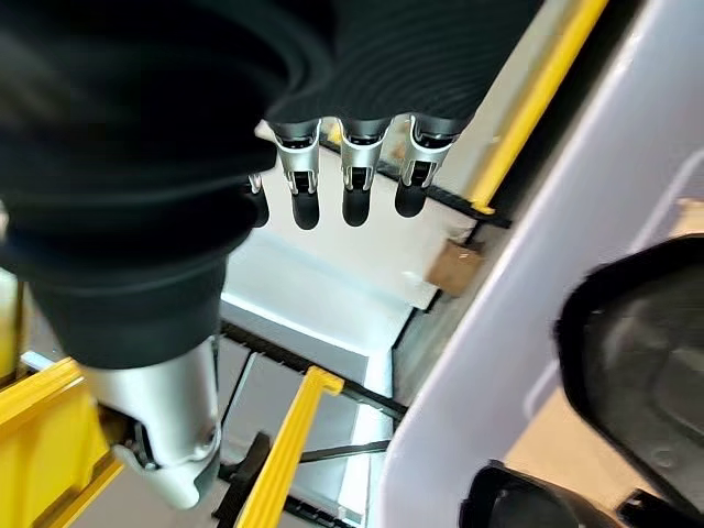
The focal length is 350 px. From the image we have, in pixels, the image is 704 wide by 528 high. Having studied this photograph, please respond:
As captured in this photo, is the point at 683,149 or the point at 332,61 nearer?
the point at 332,61

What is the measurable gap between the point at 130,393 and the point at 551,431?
239mm

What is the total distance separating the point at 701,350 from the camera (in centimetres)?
14.5

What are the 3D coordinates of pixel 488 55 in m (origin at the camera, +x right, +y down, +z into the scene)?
(0.032, -0.047, 0.073)

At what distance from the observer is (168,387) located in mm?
71

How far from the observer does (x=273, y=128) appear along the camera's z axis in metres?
0.116

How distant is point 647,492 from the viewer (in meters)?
0.146

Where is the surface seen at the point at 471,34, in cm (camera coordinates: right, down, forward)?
(2.6, -4.7, 6.7)

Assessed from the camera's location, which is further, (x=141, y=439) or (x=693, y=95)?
(x=693, y=95)

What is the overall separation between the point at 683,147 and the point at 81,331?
338 mm

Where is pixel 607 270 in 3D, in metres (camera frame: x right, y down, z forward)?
(0.161, -0.006, 0.206)

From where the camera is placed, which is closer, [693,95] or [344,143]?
[344,143]

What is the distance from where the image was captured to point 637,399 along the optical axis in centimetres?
16.4

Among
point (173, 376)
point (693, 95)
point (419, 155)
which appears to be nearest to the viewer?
point (173, 376)

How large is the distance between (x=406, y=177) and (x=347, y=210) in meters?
0.035

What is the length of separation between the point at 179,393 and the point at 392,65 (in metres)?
0.080

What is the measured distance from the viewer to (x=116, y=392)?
0.214 feet

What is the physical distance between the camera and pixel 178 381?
7.1cm

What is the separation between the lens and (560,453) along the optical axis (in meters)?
0.203

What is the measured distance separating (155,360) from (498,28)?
8.8 centimetres

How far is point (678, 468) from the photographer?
137mm

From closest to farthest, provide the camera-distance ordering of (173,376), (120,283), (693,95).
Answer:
(120,283), (173,376), (693,95)

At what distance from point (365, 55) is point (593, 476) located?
21.9 centimetres
